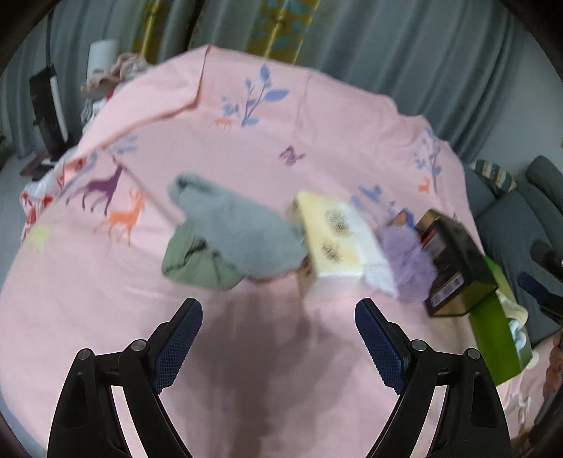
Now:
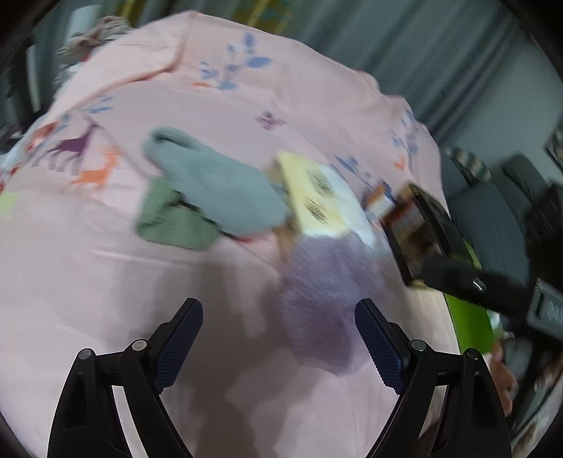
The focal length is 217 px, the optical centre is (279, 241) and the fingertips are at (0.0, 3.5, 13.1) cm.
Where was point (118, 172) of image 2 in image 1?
[145, 215]
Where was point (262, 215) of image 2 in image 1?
[279, 258]
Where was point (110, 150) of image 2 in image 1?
[137, 192]
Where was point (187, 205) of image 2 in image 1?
[209, 249]
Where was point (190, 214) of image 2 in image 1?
[213, 257]
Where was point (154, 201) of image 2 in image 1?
[179, 244]
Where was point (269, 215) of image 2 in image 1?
[286, 258]
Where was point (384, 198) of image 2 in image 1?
[406, 227]
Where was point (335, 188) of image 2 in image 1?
[352, 225]
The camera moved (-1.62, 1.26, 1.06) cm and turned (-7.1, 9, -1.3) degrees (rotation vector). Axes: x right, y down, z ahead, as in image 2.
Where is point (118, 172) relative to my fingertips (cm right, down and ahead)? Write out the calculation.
Same point in image 1: (145, 215)
Lens distortion: too large to triangulate
Depth by eye ≈ 16.6 cm
Right of the camera ≈ -16.0 cm
Down from the camera ≈ -6.8 cm
From the fingertips = (right, down, depth) - fingertips = (-16.0, -6.8, 16.6) - (0.0, 3.5, 13.1) = (-16.0, -10.3, 3.5) cm
Between the fingers? no
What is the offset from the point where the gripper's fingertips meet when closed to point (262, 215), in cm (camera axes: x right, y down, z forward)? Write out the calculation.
Same point in image 1: (279, 258)
Lens distortion: small
With the camera's turn undone = (279, 258) rotated by (7.1, -9, 1.3) degrees = (245, 231)
Shift in x = 245 - 262 = -17 px
Pixels from centre = 245 - 279 = -34 px
Depth = (focal length * move right - pixels from centre * move ahead) / shift = (217 * (-1.62) - (-34) * 1.06) / (-17) = (-351.54 - (-36.04)) / (-17) = -315.5 / (-17) = 18.6 cm
Right of the camera = (x - centre x) * depth / focal length = (262 - 279) * 18.6 / 217 = -1.5 cm
Down from the camera = (y - centre y) * depth / focal length = (215 - 241) * 18.6 / 217 = -2.2 cm
From the fingertips = (right, down, depth) - fingertips = (-1.5, -2.2, 18.6) - (0.0, 3.5, 13.1) = (-1.5, -5.7, 5.5) cm
Between the fingers? no
